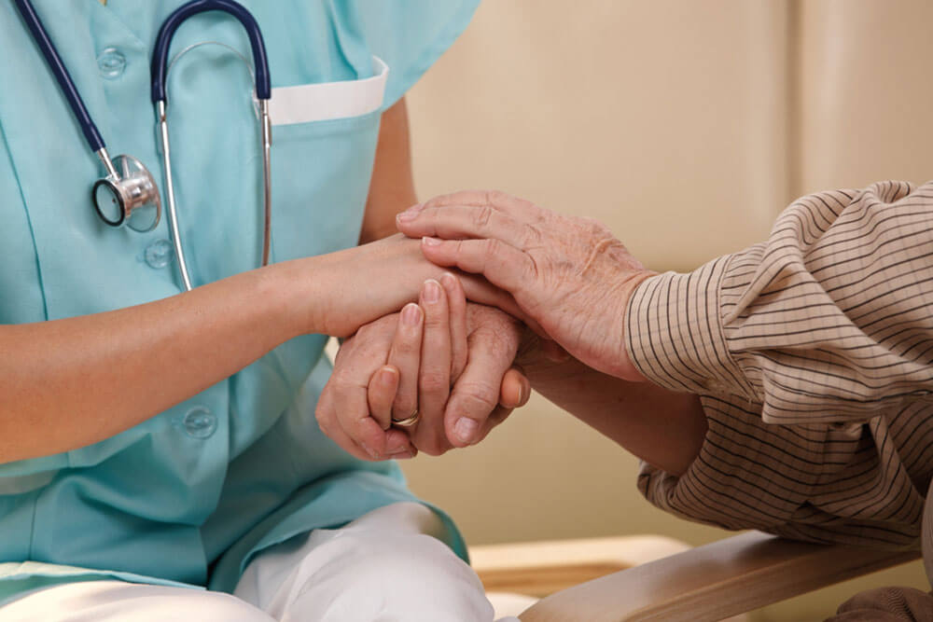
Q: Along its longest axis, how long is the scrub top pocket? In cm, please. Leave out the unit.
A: 15.2
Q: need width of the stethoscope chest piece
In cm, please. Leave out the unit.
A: 4.3
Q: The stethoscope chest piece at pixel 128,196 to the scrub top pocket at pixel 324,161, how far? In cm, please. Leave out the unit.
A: 15.9
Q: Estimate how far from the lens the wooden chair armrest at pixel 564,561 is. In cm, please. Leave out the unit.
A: 121.1
